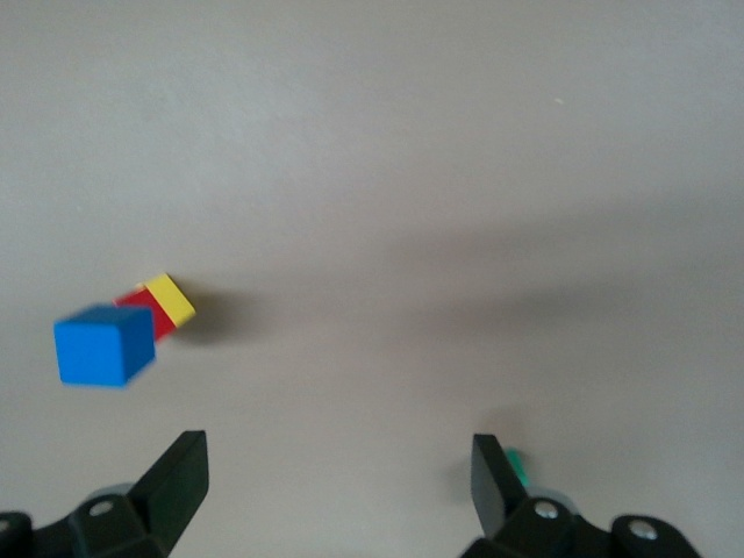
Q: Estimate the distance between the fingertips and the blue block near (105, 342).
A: approximately 26 centimetres
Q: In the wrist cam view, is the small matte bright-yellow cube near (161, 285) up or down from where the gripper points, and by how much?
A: 2 centimetres up
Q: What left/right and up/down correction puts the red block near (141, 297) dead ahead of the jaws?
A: 20 centimetres to the left, 2 centimetres up
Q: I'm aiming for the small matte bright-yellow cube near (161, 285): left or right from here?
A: left
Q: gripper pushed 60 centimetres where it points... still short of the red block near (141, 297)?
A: no
